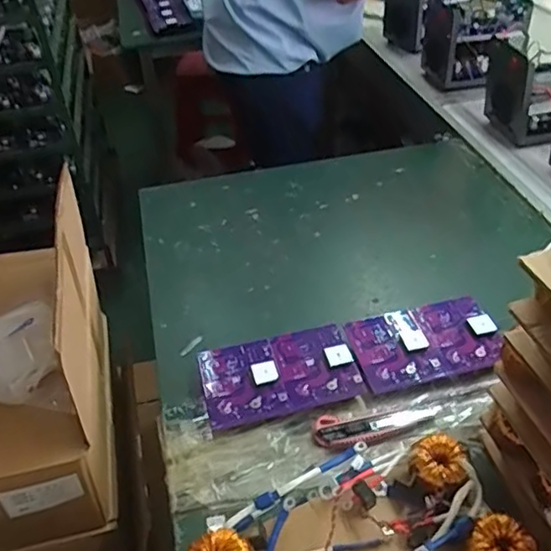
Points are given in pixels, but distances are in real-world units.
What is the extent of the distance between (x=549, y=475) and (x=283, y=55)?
1.142 meters

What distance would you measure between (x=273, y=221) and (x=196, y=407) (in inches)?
16.55

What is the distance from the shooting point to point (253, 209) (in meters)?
1.125

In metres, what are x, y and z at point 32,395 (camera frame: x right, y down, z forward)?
(-0.297, 0.146, 0.749)

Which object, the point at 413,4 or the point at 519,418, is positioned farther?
the point at 413,4

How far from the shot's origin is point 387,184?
1.180 metres

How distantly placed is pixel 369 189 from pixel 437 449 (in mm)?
633

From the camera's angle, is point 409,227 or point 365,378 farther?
point 409,227

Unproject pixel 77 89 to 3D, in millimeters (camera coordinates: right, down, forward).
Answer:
(-612, -577, 1884)

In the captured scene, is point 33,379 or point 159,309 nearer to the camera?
point 33,379

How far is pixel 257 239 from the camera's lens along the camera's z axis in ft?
3.453

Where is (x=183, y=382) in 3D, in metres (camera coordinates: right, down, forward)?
(-0.122, 0.141, 0.811)

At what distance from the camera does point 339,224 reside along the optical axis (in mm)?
1080

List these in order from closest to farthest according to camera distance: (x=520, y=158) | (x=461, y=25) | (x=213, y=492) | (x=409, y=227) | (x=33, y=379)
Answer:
(x=213, y=492) → (x=33, y=379) → (x=409, y=227) → (x=520, y=158) → (x=461, y=25)

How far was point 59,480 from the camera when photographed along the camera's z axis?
2.324 feet

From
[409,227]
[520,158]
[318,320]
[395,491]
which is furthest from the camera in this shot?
[520,158]

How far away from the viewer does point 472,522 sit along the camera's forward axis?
577 mm

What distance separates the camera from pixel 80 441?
0.702m

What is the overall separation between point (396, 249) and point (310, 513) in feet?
1.663

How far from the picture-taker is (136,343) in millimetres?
1569

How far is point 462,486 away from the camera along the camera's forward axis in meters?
0.597

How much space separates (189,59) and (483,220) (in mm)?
1701

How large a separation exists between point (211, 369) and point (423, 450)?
302 mm
